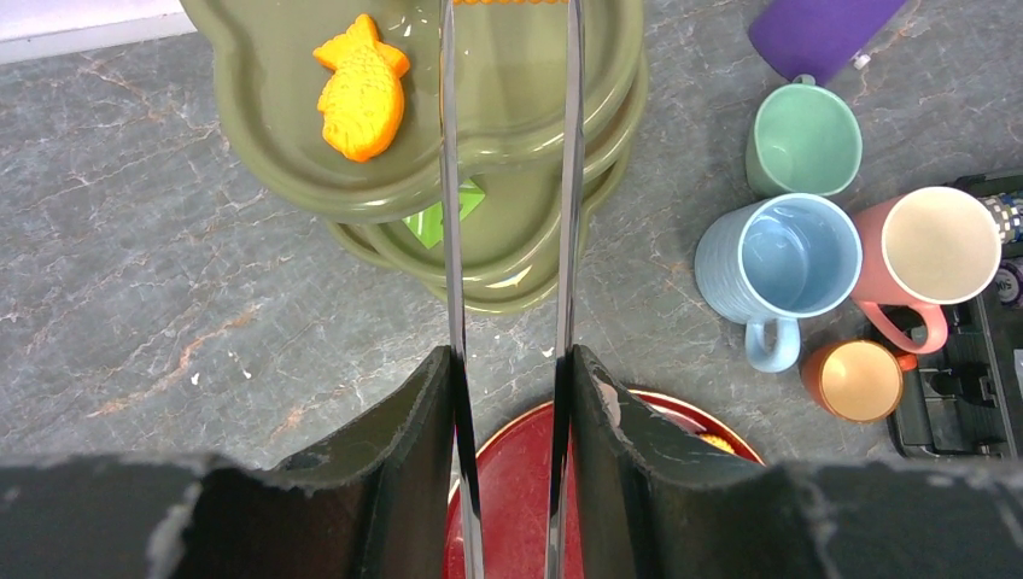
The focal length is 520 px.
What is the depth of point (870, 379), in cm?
40.0
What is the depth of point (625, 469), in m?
0.067
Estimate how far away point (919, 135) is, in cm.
46.4
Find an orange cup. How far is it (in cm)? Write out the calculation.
Pixel: (851, 373)
Opposite edges: (851, 340), (851, 420)
Size in pixels = 420 - 340 = 80 px
Actual size ~ 6.1 cm
Distance = focal length * actual size / size in pixels = 520 * 6.1 / 80 = 39.6 cm
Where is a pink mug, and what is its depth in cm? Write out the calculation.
Pixel: (928, 232)
Opposite edges: (869, 320), (964, 193)
Size in pixels = sqrt((964 - 869)**2 + (320 - 193)**2) = 159 px
Actual size ~ 11.3 cm
Distance = focal length * actual size / size in pixels = 520 * 11.3 / 159 = 37.0 cm
